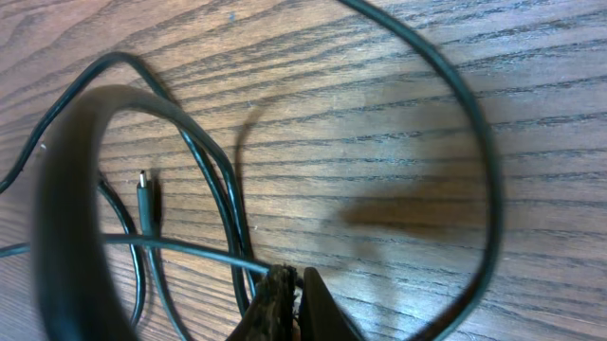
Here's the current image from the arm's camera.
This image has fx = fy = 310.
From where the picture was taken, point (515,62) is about 8.9 cm away.
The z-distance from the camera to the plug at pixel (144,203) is 15.8 cm.
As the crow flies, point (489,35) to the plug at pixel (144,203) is 16.3 cm.
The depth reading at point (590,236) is 8.8 cm.
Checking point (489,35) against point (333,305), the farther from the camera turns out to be point (489,35).
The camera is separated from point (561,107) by 8.6 cm.
